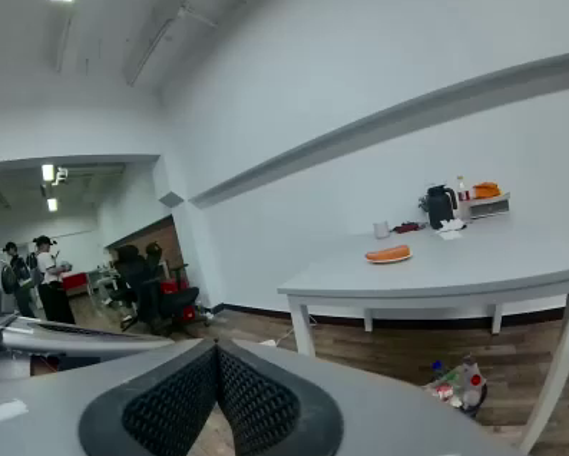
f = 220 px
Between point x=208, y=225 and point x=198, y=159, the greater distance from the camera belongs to point x=208, y=225.
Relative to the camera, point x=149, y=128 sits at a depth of 2.03 m.
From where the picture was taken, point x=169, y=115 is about 2.25 m away.
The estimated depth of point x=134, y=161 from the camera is 2.03 m.
